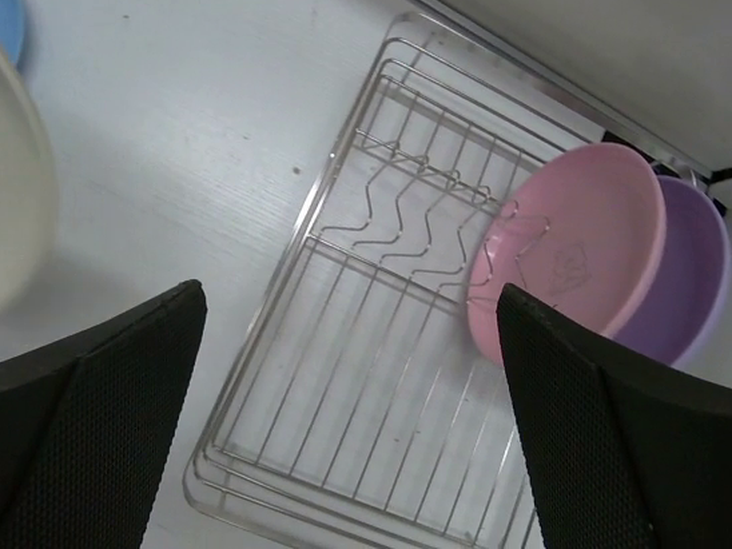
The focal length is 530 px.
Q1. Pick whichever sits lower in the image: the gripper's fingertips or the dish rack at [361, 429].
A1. the dish rack at [361, 429]

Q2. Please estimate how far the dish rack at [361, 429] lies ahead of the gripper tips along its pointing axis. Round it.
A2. approximately 8 centimetres

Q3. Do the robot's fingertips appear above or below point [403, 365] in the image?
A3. above

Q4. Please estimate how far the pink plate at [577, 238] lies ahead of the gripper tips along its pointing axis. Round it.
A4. approximately 19 centimetres

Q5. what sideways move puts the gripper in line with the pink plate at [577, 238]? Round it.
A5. right 17 centimetres

